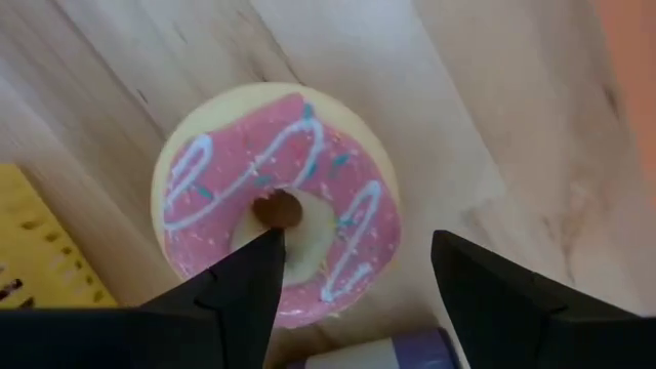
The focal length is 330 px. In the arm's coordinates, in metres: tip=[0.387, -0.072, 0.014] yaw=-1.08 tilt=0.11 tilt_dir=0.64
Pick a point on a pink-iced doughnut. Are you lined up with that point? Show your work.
Pink-iced doughnut: pixel (279, 206)
Going straight down, the gripper lands at: (360, 242)
Gap right in the image ~ -0.027 m
Gap up in the image ~ 0.011 m
Image right, in the arm's axes = (cos(yaw), sin(yaw)) = (cos(-1.08), sin(-1.08)) = (0.471, -0.882)
Image up, in the arm's axes = (-sin(yaw), cos(yaw)) = (0.882, 0.471)
Move = gap right * image right + gap up * image up = -0.027 * (0.471, -0.882) + 0.011 * (0.882, 0.471) = (-0.003, 0.029) m
Target = tip + move = (0.387, -0.072) + (-0.003, 0.029) = (0.384, -0.043) m
Length of the move = sqrt((-0.003)**2 + 0.029**2) = 0.029 m
Lined up (within 0.02 m)? 0.029 >= 0.02, so no
